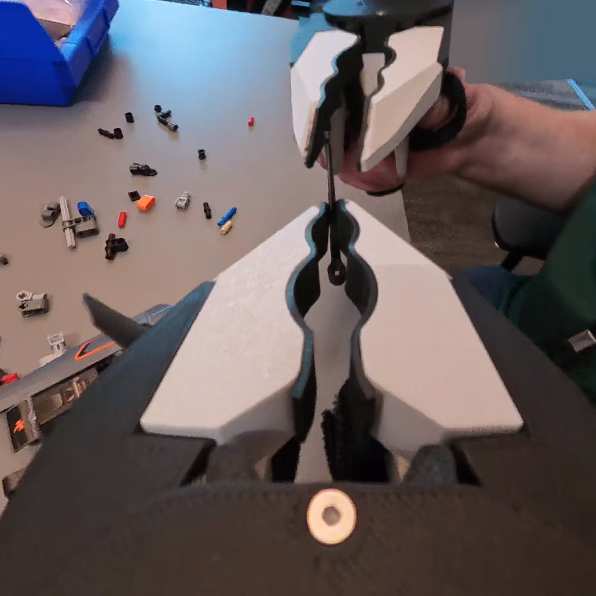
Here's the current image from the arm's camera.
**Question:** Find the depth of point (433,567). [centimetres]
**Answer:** 4.8 centimetres

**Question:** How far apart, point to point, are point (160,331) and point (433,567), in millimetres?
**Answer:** 62 millimetres

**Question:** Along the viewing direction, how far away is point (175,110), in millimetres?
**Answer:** 415 millimetres

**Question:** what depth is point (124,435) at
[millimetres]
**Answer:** 69 millimetres

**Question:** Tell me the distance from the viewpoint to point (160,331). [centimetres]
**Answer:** 8.6 centimetres

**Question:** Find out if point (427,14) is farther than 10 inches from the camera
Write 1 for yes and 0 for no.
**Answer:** 0

